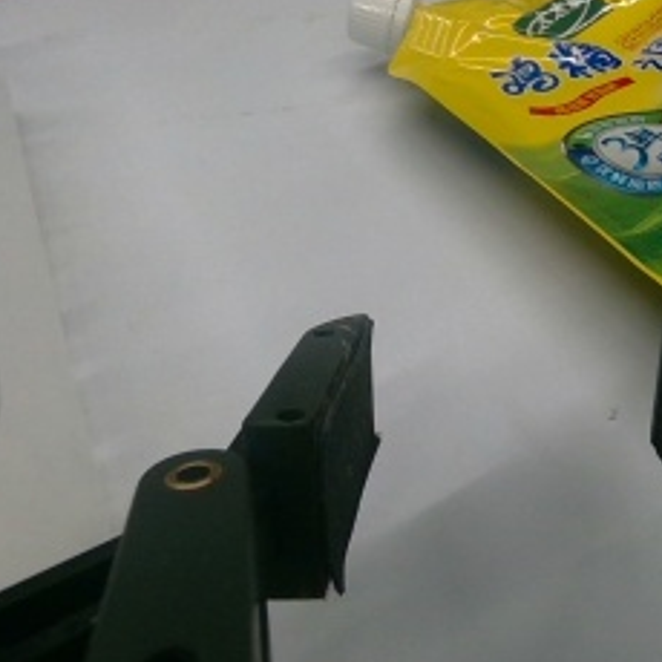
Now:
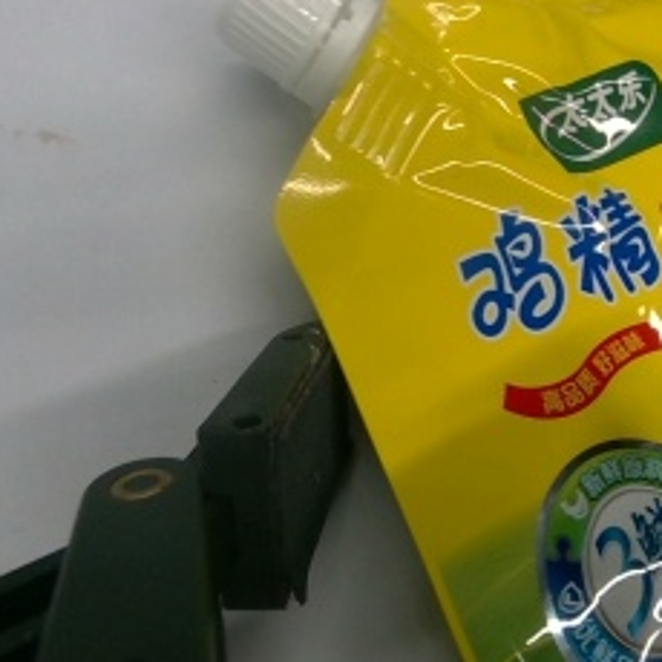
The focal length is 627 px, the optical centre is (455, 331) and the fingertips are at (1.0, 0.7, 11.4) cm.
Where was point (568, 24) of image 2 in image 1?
out of view
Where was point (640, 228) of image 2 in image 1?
[602, 50]
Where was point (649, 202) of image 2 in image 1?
[606, 41]
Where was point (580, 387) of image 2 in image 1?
[578, 104]
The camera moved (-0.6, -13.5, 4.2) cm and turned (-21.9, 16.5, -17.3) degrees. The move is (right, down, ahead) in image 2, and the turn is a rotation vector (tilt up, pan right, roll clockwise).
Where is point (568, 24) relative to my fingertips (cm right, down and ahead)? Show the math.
Match in image 1: out of view, so can't triangulate
Depth by eye ≈ 13.7 cm
Right of the camera = (x - centre x) * depth / focal length = (568 - 455) * 13.7 / 627 = 2.5 cm
Down from the camera = (y - centre y) * depth / focal length = (24 - 331) * 13.7 / 627 = -6.7 cm
Offset = (right, down, depth) - fingertips = (2.5, -6.7, 13.7) - (1.0, 0.7, 11.4) = (1.5, -7.4, 2.3) cm
If I closed now, would that point be between the fingertips? no
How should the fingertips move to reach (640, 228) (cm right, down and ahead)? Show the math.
Match in image 1: (602, 50)
Lens distortion: small
With the camera's turn undone = (602, 50) rotated by (21.9, -16.5, 17.3) degrees = (569, -238)
Parallax in y = -238 - 228 = -466 px
Pixels from centre = -238 - 331 = -569 px
Depth = (focal length * move down - pixels from centre * move ahead) / parallax = (627 * (-13.5) - (-569) * 4.2) / (-466) = (-8464.5 - (-2389.8)) / (-466) = -6074.7 / (-466) = 13.0 cm
Right of the camera = (x - centre x) * depth / focal length = (640 - 455) * 13.0 / 627 = 3.8 cm
Down from the camera = (y - centre y) * depth / focal length = (228 - 331) * 13.0 / 627 = -2.1 cm
Offset = (right, down, depth) - fingertips = (3.8, -2.1, 13.0) - (1.0, 0.7, 11.4) = (2.8, -2.8, 1.6) cm
If I closed now, would that point be between the fingertips? no
